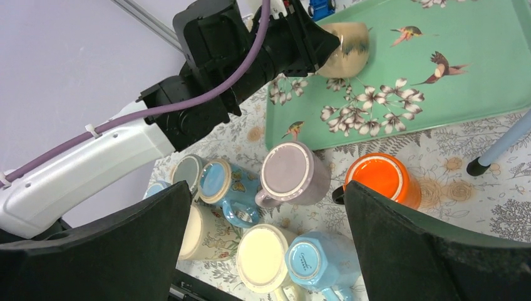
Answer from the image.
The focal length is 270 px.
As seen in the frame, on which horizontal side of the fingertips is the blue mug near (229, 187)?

left

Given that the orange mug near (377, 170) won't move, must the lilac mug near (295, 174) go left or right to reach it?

right

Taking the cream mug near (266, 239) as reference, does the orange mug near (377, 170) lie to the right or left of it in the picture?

right

